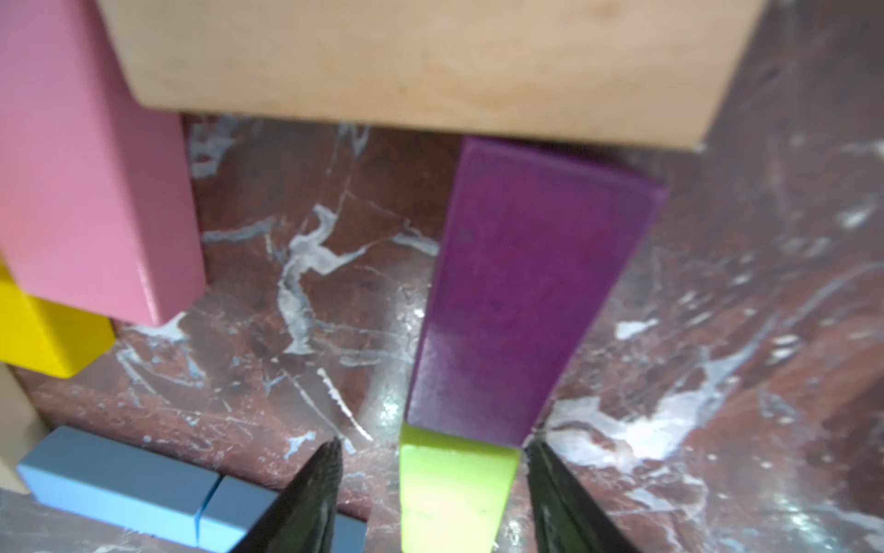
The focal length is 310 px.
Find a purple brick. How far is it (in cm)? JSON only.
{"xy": [550, 217], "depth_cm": 4.6}
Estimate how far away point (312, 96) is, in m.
0.04
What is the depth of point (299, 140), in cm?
5.8
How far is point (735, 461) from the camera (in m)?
0.09
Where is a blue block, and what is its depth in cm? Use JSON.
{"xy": [87, 475], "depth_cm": 11.1}
